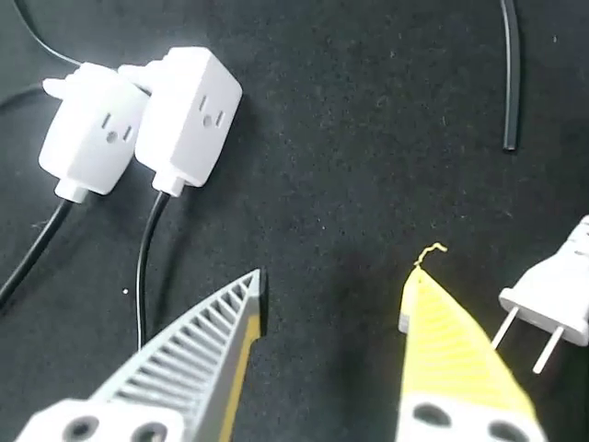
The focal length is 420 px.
(1) How far is the point at (85,428) from me, looking through this camera? Round it.
Solution: The point at (85,428) sits about 7 cm away.
(2) How much farther into the scene does the point at (247,34) lie than the point at (514,273)? Round it.
Solution: That's about 6 cm.
(3) What's the range from the camera to the point at (76,390)? Round it.
Solution: Depth: 17 cm.
(4) Would you say the point at (73,362) is behind the point at (306,355), depth-wise, from the camera's view? Answer yes or no.
Solution: yes
